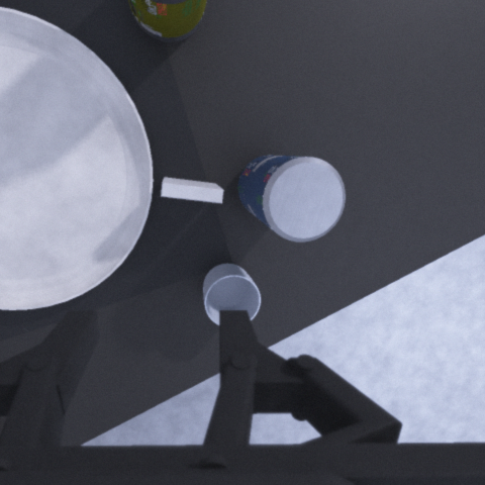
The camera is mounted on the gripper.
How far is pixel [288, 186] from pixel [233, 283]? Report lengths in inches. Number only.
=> 6.7
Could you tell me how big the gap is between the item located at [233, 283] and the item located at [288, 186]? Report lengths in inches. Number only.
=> 2.3
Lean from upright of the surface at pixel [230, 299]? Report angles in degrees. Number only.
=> 89
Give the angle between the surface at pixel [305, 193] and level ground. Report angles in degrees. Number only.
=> 0
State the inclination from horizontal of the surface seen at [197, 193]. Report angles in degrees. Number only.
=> 1
